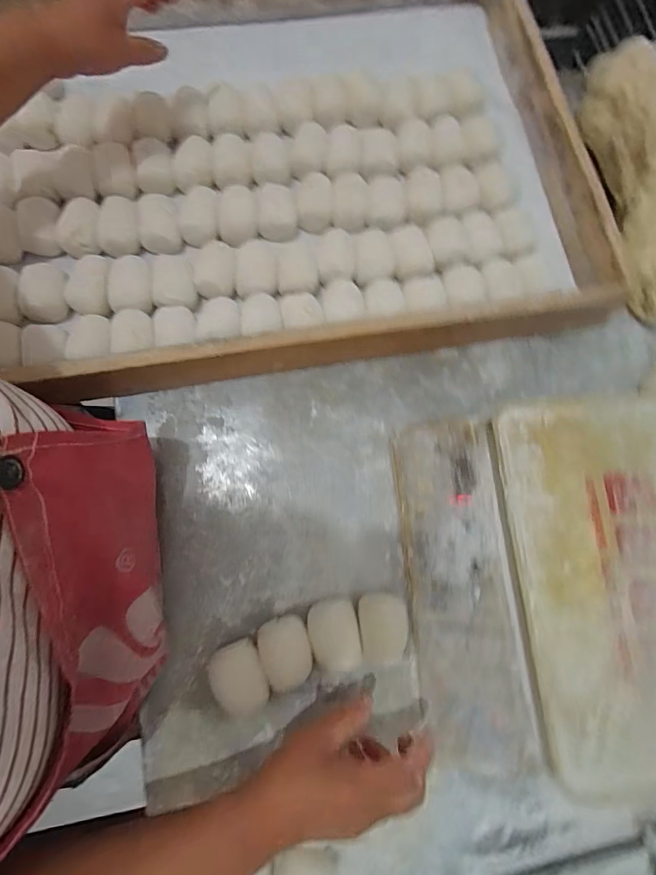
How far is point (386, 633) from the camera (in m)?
0.42
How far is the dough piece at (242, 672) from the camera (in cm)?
42.1
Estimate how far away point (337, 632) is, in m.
0.41
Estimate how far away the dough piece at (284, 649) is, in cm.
42.8
